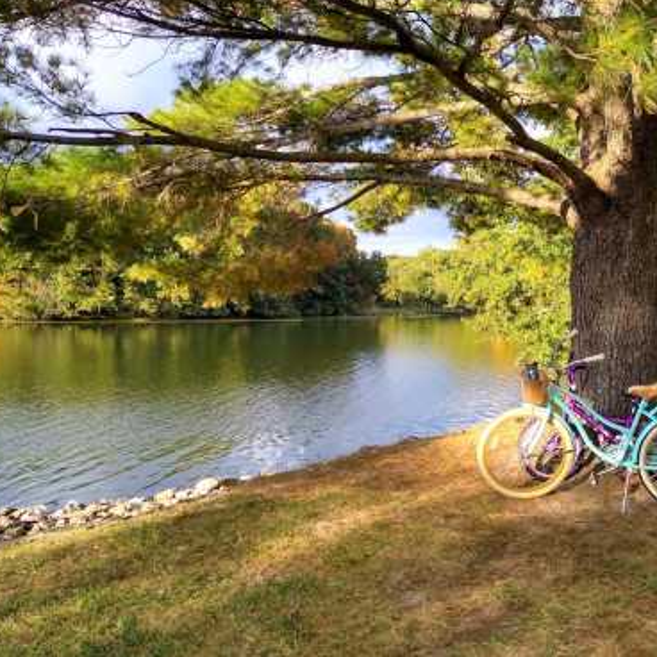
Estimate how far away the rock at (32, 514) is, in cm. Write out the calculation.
Endpoints: (21, 513), (47, 513)
Real span: about 30.9 cm
Span in the image = 47 - 21 = 26 px
Focal length: about 690 px
Depth = focal length * real span / span in the image = 690 * 30.9 / 26 = 820.0 cm
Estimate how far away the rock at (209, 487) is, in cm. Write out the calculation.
Endpoints: (191, 493), (222, 480)
Real span: about 38.4 cm
Span in the image = sqrt((222 - 191)^2 + (493 - 480)^2) = 34 px
Depth = focal length * real span / span in the image = 690 * 38.4 / 34 = 779.3 cm
